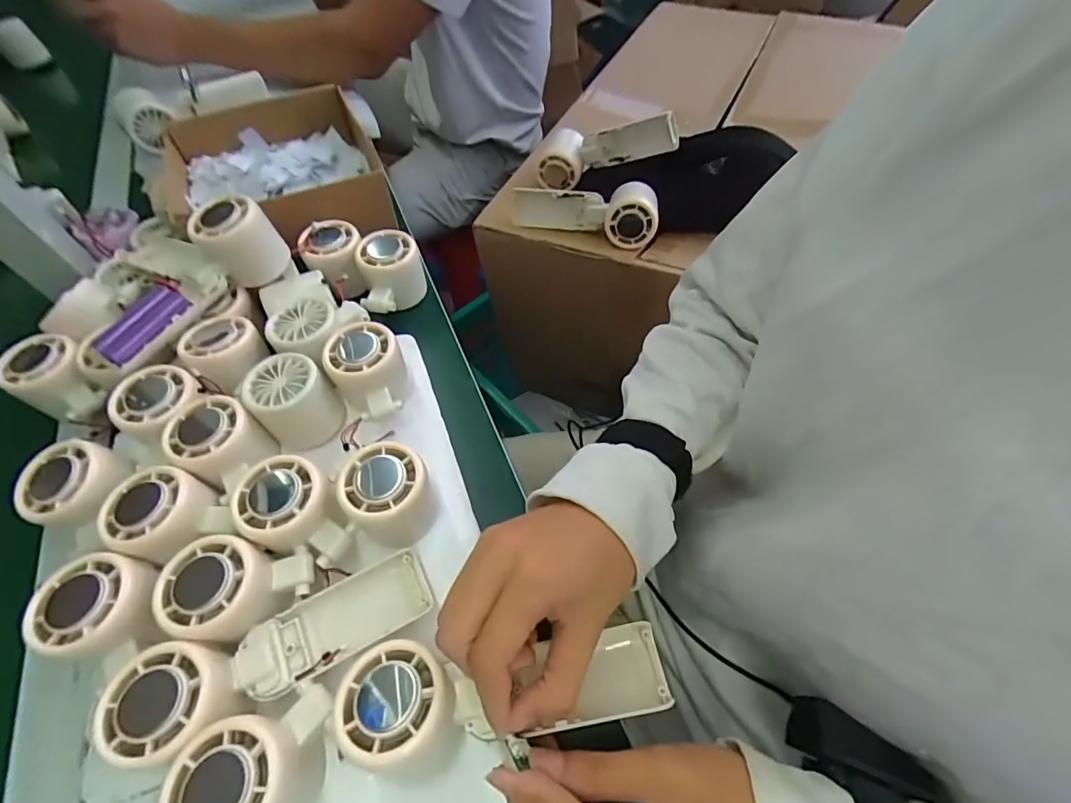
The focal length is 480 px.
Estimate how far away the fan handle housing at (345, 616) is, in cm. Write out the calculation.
Opposite edges: (233, 682), (425, 574)
Actual span ~ 13.1 cm
Span in pixels = sqrt((425 - 233)**2 + (682 - 574)**2) = 220 px
Distance from the camera = focal length * actual span / span in pixels = 480 * 13.1 / 220 = 28.6 cm
